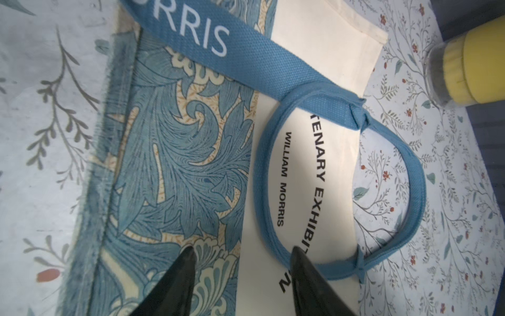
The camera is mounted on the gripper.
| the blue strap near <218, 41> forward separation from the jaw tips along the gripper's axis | 10.3 centimetres |
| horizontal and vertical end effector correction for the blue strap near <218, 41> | 2.3 centimetres to the left, 10.1 centimetres up |
